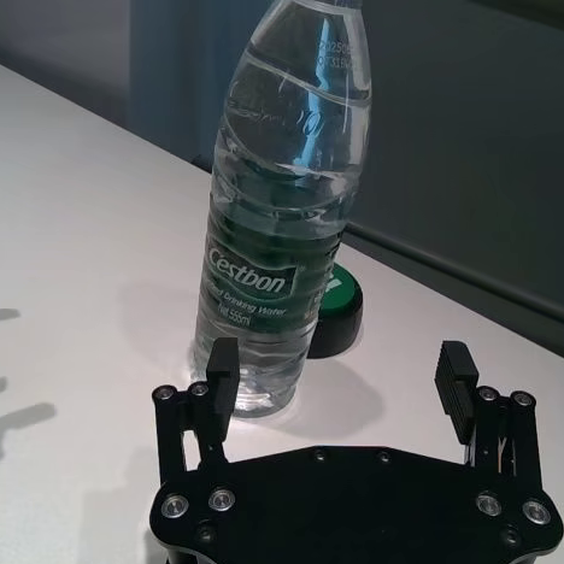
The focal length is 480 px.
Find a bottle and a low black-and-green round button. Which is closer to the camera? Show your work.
Bottle: pixel (289, 151), depth ≈ 17.8 cm
Low black-and-green round button: pixel (341, 310), depth ≈ 33.2 cm
Comparison: 17.8 < 33.2
Answer: bottle
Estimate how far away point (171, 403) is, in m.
0.140
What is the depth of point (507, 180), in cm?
56.1
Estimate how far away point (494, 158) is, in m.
0.558
